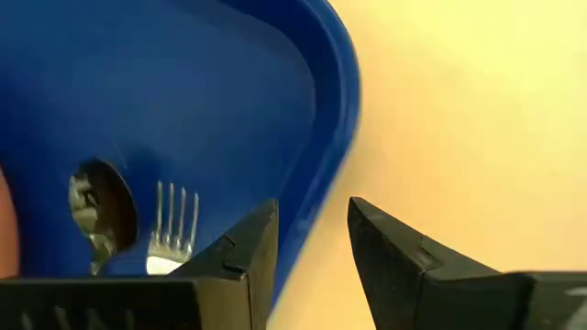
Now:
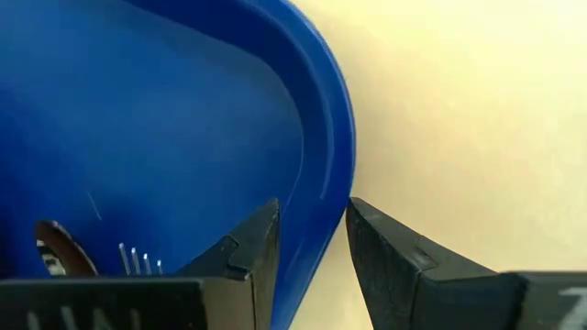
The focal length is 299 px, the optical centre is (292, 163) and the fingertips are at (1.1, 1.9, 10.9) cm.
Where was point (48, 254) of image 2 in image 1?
[91, 195]
